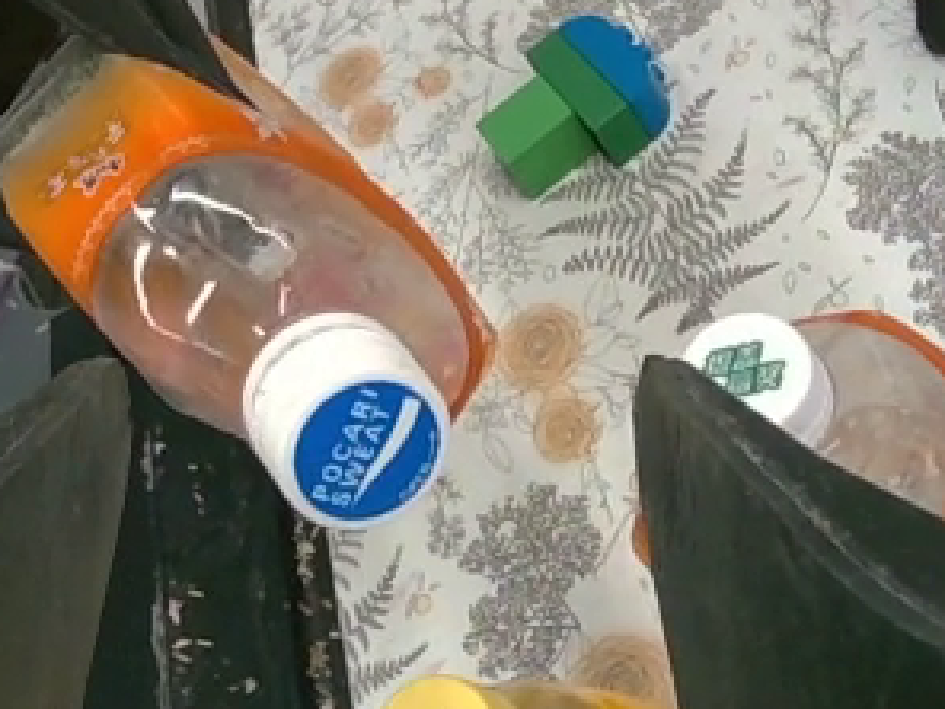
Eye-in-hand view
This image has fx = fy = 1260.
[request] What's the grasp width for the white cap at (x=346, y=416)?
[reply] 29 mm, roughly.
